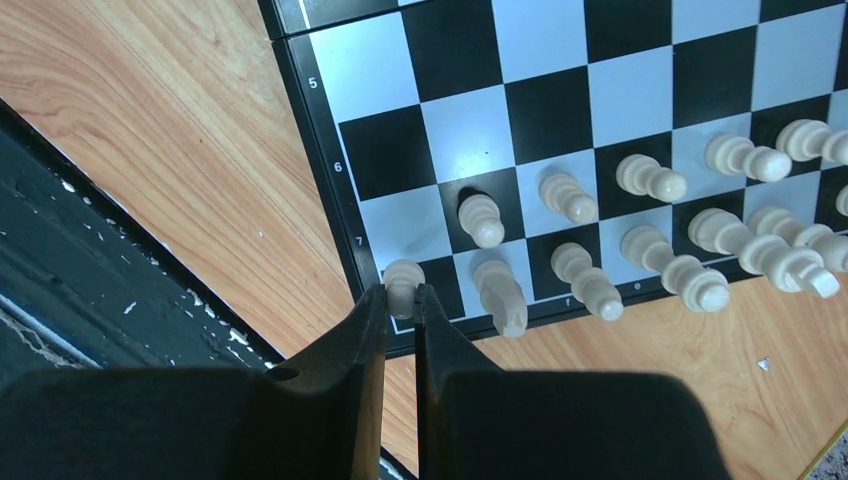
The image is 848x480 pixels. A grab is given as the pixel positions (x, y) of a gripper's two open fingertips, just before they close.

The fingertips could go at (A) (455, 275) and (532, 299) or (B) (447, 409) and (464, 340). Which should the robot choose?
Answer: A

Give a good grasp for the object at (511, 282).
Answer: [[452, 302], [539, 265]]

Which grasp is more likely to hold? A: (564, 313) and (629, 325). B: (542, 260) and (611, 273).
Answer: B

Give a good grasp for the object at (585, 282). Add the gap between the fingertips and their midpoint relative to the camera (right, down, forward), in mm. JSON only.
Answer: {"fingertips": [[569, 309], [582, 224]], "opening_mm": 38, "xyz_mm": [63, 13, 174]}

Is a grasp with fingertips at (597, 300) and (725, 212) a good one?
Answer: No

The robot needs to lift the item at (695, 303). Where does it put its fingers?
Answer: [[641, 301], [680, 211]]

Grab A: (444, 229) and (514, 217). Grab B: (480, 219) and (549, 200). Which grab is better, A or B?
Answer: A

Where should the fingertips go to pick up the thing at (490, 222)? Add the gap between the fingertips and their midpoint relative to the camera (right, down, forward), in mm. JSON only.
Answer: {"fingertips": [[470, 174], [484, 252]], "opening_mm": 33, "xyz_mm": [23, -9, 169]}

